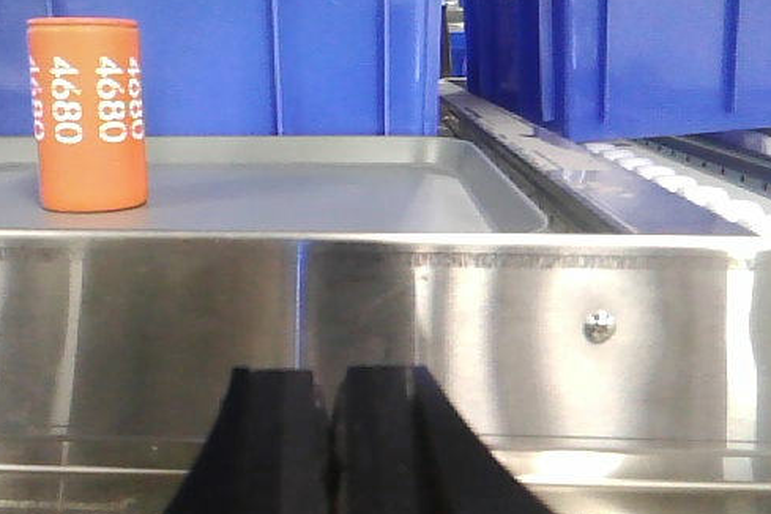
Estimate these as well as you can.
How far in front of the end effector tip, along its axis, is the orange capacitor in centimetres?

21.9 cm

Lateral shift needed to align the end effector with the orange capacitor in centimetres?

left 9.5 cm

